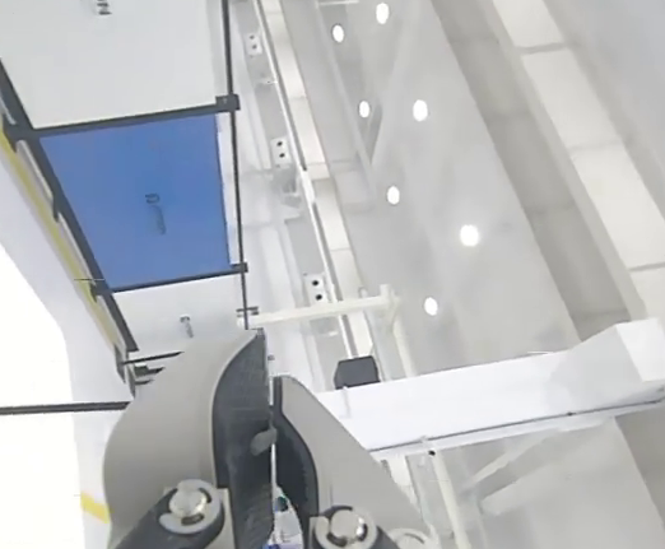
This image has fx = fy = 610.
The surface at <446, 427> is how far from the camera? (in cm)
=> ~378.7 centimetres
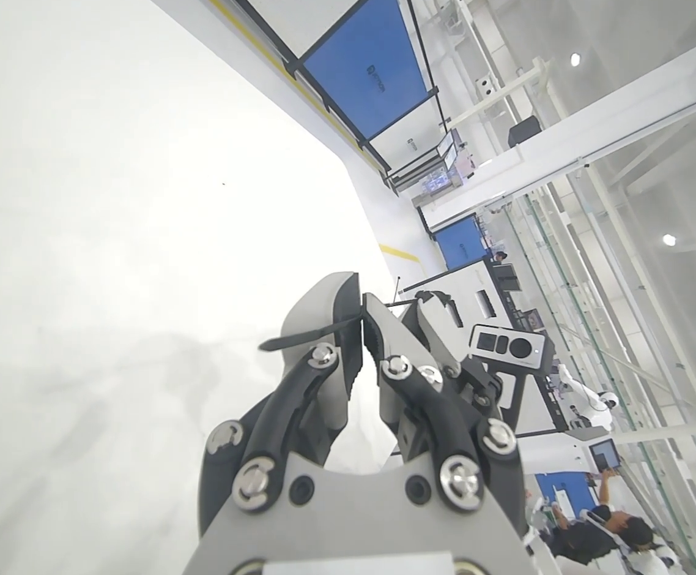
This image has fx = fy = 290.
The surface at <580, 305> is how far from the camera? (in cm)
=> ~463.5 centimetres
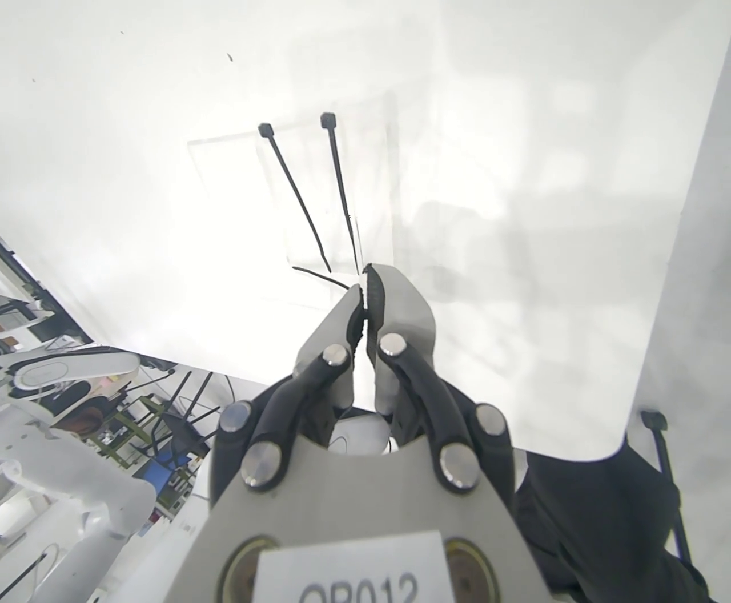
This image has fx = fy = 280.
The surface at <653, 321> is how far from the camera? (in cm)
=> ~12.3 centimetres
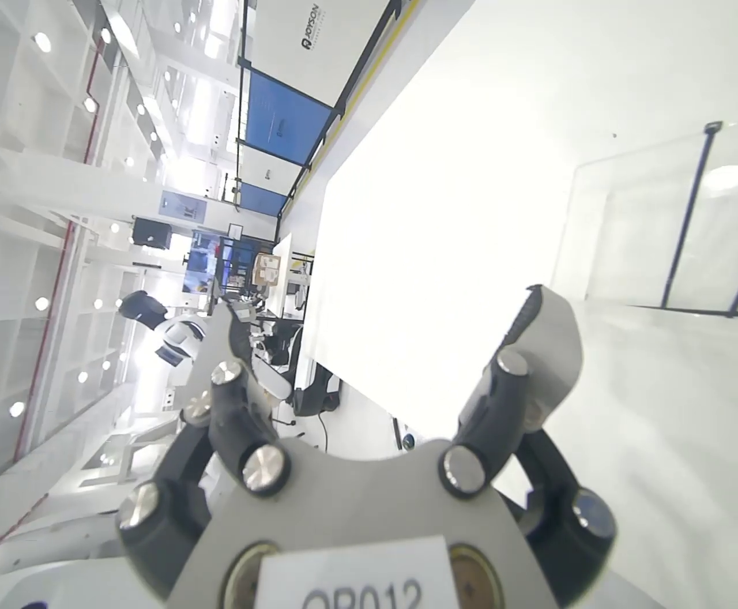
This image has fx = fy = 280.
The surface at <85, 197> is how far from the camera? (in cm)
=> ~415.8 centimetres
